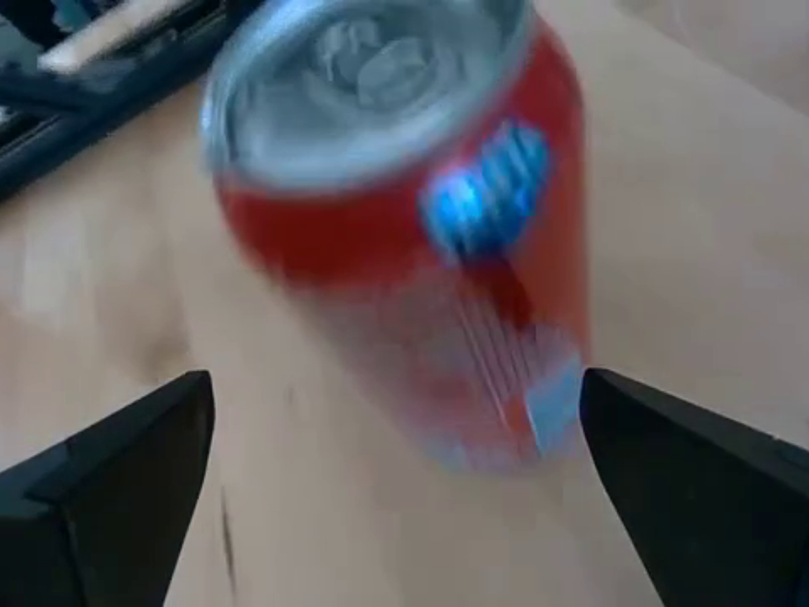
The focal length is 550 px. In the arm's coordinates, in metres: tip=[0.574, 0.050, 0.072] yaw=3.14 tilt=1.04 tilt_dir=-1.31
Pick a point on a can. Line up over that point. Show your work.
Can: at (398, 220)
Going straight down, the gripper lands at: (481, 493)
Gap right in the image ≈ 0.013 m (measured in the arm's xy plane; from this camera angle, the point appears left of the landing spot)
Gap up in the image ≈ 0.010 m
Image right, in the arm's axes = (cos(yaw), sin(yaw)) = (cos(3.14), sin(3.14)) = (-1.000, 0.002)
Image up, in the arm's axes = (-sin(yaw), cos(yaw)) = (-0.002, -1.000)
Move = gap right × image right + gap up × image up = 0.013 × (-1.000, 0.002) + 0.010 × (-0.002, -1.000) = (-0.013, -0.010) m
Target = tip + move = (0.574, 0.050) + (-0.013, -0.010) = (0.561, 0.040) m
Distance to move = √((-0.013)² + (-0.010)²) = 0.016 m
Lined up before the move (within 0.02 m)? 0.016 < 0.02, so yes
